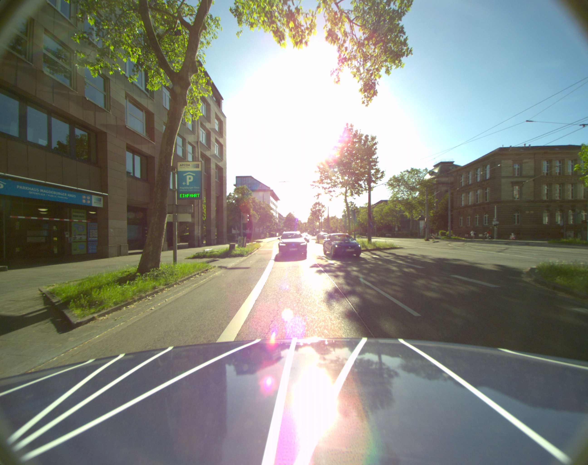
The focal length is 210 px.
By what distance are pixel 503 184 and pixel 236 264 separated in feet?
173

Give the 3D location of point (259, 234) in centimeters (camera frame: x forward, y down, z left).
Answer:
(5016, 4, 869)

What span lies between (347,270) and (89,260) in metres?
14.3

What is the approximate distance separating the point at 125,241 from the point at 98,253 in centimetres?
149

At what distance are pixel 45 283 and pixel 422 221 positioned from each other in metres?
53.9

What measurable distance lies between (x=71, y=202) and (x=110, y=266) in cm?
392

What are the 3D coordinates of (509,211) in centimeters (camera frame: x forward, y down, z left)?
(3928, -448, -4080)

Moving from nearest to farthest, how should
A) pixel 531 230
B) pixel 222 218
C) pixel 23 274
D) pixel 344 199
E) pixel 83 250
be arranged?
pixel 23 274
pixel 83 250
pixel 344 199
pixel 222 218
pixel 531 230

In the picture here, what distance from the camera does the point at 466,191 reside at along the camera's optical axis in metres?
46.9

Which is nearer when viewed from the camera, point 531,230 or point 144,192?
point 144,192

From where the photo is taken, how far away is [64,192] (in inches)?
431

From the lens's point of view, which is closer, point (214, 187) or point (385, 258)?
point (385, 258)

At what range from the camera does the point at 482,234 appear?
39489mm

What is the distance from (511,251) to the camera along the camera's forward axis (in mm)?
14763

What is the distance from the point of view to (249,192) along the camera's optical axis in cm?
4146

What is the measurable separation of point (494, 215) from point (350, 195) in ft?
110

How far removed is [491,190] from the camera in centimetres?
4036

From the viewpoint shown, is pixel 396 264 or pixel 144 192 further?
pixel 144 192

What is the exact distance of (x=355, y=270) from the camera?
8.91 meters

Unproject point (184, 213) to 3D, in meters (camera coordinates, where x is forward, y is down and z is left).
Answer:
(8.32, -0.85, 4.46)

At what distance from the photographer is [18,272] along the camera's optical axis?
8.37 m

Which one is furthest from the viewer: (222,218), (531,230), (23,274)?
(531,230)

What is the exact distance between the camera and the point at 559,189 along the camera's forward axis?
3964cm
